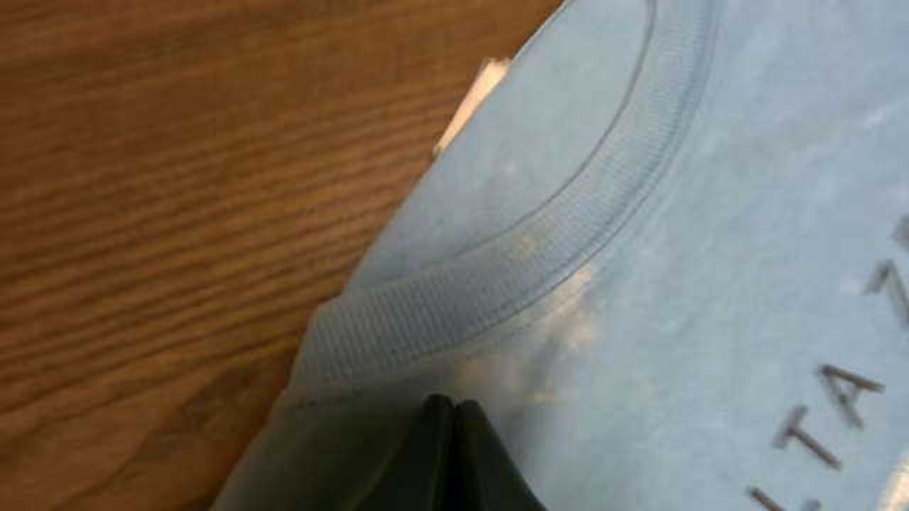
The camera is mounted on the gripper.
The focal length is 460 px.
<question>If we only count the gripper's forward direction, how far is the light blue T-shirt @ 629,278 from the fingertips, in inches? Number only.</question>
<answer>1.1</answer>
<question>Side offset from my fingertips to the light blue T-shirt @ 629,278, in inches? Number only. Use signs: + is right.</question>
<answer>+1.7</answer>
